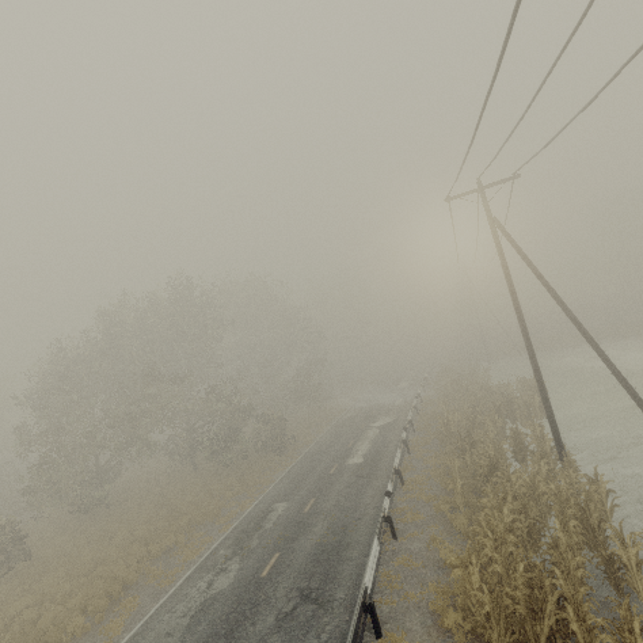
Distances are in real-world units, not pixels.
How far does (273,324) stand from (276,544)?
99.6ft

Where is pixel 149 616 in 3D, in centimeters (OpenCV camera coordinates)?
(-570, 967, 1423)

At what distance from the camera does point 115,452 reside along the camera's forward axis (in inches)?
1119

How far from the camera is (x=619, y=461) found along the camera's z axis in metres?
19.3

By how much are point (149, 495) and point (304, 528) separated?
1666 cm

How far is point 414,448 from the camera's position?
26569 millimetres

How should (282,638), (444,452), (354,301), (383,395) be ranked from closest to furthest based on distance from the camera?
(282,638) < (444,452) < (383,395) < (354,301)

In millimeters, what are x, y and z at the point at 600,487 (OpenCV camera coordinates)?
(8213, 4938, 14073)

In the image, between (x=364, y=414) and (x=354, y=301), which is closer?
(x=364, y=414)

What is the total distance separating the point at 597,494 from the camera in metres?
14.0

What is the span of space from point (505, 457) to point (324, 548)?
355 inches

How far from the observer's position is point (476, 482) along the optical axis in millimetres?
18906

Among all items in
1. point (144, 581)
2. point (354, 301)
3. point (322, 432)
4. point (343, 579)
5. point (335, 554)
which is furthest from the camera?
point (354, 301)

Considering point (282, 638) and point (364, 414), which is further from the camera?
point (364, 414)

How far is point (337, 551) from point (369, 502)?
4109mm

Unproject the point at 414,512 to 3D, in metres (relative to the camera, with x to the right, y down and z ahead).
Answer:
(3.56, 7.54, 18.03)

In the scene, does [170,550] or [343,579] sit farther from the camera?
[170,550]

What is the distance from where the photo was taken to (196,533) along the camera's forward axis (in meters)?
20.9

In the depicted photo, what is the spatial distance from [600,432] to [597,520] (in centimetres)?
1214
